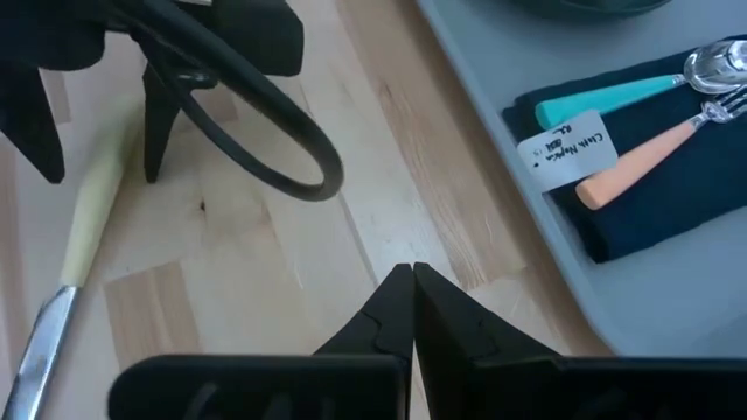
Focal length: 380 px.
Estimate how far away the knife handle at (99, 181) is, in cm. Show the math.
Actual size ≈ 11.3 cm
Edges: (63, 283), (130, 96)
Size in the image = sqrt((130 - 63)^2 + (283 - 96)^2) = 199 px
Distance = focal length * actual size / size in the image = 380 * 11.3 / 199 = 21.6 cm
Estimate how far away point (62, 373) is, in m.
0.178
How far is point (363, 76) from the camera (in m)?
0.256
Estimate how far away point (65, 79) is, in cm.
22.7
